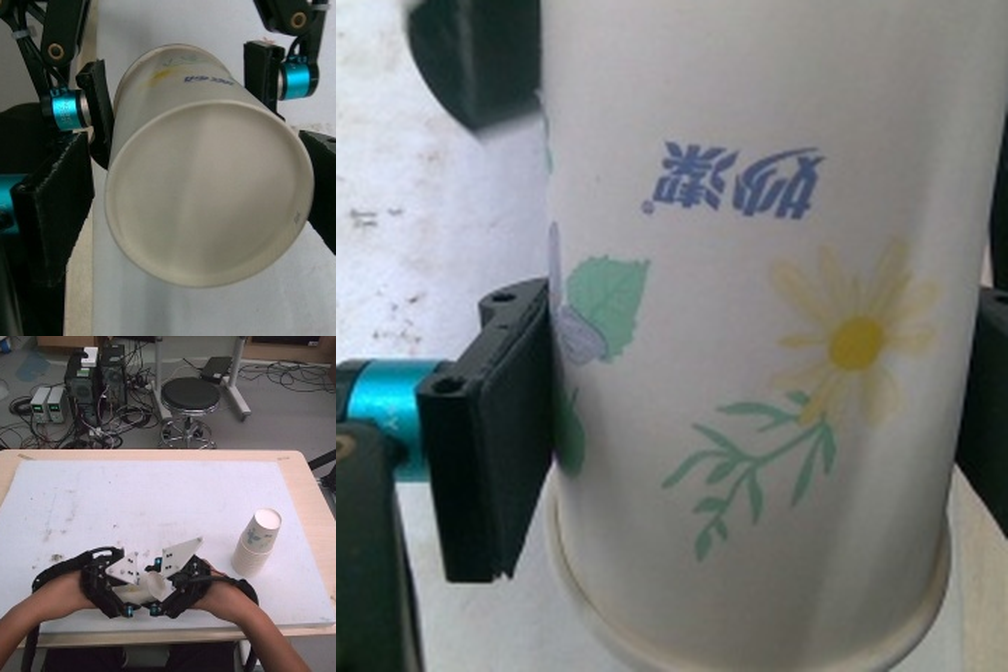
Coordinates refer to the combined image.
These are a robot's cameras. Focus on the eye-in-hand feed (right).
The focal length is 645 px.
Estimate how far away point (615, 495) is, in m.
0.07
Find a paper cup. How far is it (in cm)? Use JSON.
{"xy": [760, 300], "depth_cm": 5.8}
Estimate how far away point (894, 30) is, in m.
0.05
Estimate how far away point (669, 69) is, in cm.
5.3
